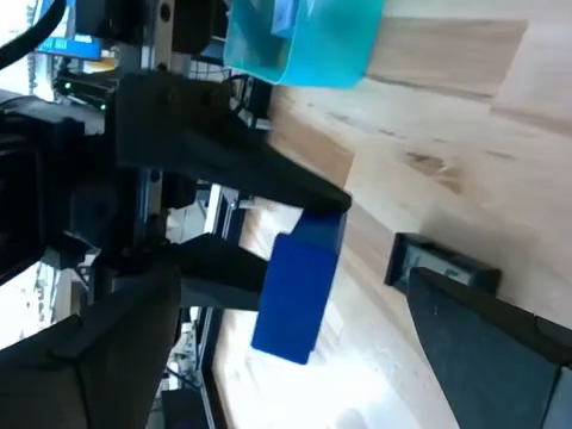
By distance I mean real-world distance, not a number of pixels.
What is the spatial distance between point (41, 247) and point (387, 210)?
208mm

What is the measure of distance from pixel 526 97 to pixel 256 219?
0.35 meters

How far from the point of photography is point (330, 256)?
3.87 inches

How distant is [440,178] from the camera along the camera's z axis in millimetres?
230

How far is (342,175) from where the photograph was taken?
324mm

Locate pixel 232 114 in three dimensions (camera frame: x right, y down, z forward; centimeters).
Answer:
(-2.2, -4.2, 16.1)

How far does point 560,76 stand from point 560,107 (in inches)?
0.54

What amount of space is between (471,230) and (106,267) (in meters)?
0.18

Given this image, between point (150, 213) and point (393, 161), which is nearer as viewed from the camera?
point (150, 213)

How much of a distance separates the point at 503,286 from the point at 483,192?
4.8 centimetres

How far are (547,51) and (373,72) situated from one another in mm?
130

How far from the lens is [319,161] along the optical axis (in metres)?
0.36

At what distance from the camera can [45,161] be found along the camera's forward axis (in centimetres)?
14.1

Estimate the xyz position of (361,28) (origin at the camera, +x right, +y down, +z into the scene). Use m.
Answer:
(0.053, -0.133, 0.277)

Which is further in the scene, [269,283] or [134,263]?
[134,263]

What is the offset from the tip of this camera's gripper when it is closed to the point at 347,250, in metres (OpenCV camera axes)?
(0.043, 0.009, 0.202)

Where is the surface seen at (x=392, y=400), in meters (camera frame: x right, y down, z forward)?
(0.070, 0.123, 0.256)

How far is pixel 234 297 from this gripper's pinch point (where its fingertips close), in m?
0.04

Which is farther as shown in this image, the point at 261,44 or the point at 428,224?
the point at 261,44

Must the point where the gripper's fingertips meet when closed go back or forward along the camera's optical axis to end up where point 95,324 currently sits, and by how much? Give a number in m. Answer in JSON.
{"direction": "back", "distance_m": 0.042}

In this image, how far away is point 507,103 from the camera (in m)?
0.19

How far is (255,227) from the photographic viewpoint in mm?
497

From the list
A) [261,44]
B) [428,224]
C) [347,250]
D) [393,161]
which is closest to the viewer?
[428,224]

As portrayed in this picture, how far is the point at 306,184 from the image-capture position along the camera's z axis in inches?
5.12

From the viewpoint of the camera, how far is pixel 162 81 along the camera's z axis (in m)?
0.13

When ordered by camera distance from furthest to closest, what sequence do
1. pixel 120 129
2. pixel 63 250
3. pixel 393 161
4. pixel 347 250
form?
pixel 347 250 > pixel 393 161 > pixel 63 250 > pixel 120 129

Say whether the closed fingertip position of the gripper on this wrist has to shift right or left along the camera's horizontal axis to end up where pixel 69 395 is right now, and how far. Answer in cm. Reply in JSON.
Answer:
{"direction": "left", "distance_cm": 3.6}
